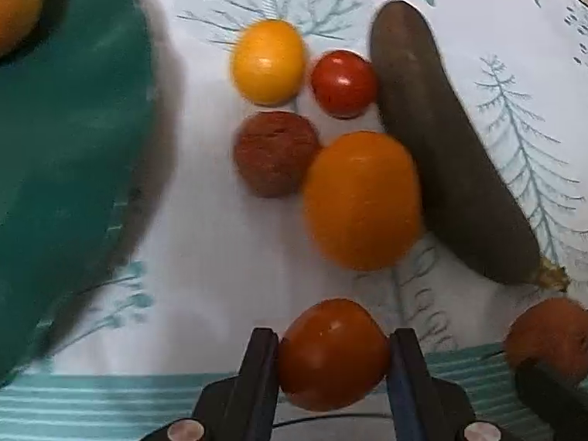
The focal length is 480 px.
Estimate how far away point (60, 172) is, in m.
0.152
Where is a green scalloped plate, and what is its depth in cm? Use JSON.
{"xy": [25, 148], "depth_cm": 15.7}
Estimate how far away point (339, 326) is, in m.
0.112
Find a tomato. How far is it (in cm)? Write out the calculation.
Position in the image: (334, 350)
Endpoints: (284, 392), (374, 322)
Apparent span = sqrt((374 - 284)**2 + (392 - 322)**2) = 114 px
True span ~ 2.8 cm
Depth = focal length * true span / apparent span = 480 * 2.8 / 114 = 11.8 cm
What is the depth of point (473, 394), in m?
0.167
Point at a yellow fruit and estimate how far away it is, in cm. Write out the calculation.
Position in the image: (270, 54)
Endpoints: (230, 63), (305, 63)
Apparent span = 305 - 230 = 75 px
True span ~ 2.9 cm
Depth = focal length * true span / apparent span = 480 * 2.9 / 75 = 18.6 cm
